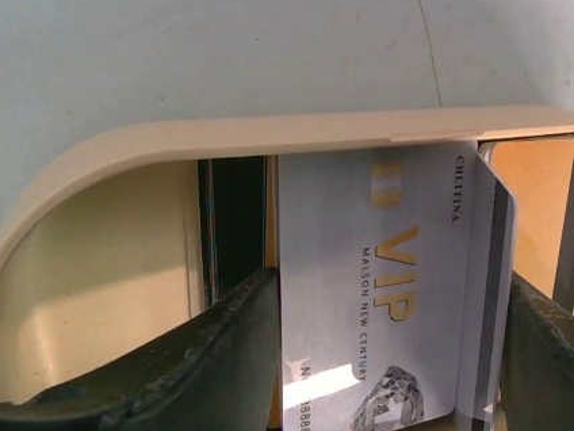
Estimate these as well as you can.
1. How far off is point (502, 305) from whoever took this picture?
Measured from the camera, point (502, 305) is 0.123 m away.
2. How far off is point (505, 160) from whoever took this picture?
Measured from the camera, point (505, 160) is 0.153 m away.
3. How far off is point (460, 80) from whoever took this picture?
Measured from the camera, point (460, 80) is 0.177 m away.
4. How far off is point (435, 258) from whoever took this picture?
Measured from the camera, point (435, 258) is 0.149 m away.
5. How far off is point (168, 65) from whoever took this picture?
Measured from the camera, point (168, 65) is 0.149 m away.
